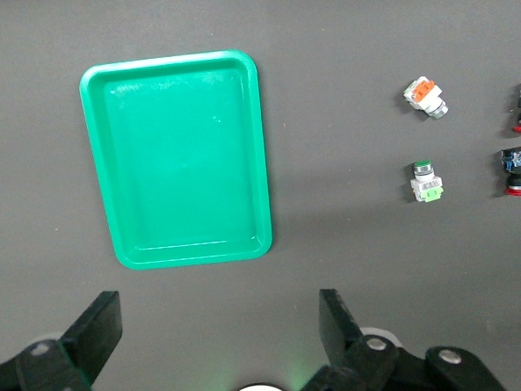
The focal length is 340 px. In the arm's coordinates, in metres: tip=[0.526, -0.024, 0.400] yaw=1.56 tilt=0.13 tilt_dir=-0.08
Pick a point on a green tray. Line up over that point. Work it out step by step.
Green tray: at (174, 122)
Where the gripper would land: (238, 168)
Gap right in the image ~ -0.100 m
Gap up in the image ~ 0.075 m
Image right, in the arm's axes = (cos(yaw), sin(yaw)) = (cos(1.56), sin(1.56)) = (0.011, 1.000)
Image up, in the arm's axes = (-sin(yaw), cos(yaw)) = (-1.000, 0.011)
Move = gap right * image right + gap up * image up = -0.100 * (0.011, 1.000) + 0.075 * (-1.000, 0.011) = (-0.076, -0.099) m
New position = tip + move = (0.526, -0.024) + (-0.076, -0.099) = (0.450, -0.123) m
Distance to move = sqrt((-0.076)**2 + (-0.099)**2) = 0.125 m
Already lined up (within 0.02 m)? 0.125 >= 0.02, so no
